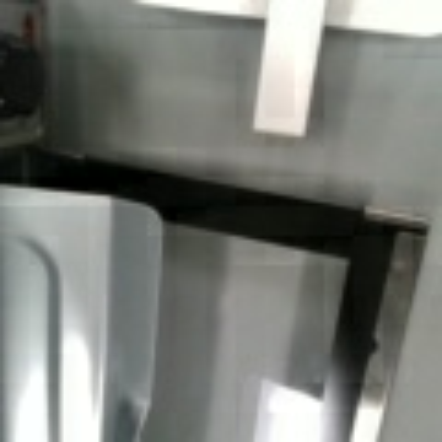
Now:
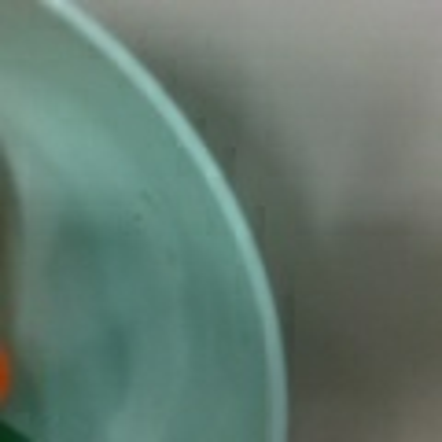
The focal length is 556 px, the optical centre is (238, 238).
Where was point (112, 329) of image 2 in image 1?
out of view
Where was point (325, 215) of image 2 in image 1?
out of view
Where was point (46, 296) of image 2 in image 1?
out of view
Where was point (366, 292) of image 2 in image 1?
out of view
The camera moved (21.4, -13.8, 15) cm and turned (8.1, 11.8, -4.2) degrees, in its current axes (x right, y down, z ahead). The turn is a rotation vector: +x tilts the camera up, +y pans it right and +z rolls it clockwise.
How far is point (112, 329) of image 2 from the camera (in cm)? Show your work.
Match in image 1: out of view, so can't triangulate
Estimated depth ≈ 12.0 cm
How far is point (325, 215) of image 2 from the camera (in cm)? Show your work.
Match in image 1: out of view, so can't triangulate
Estimated depth ≈ 11.8 cm
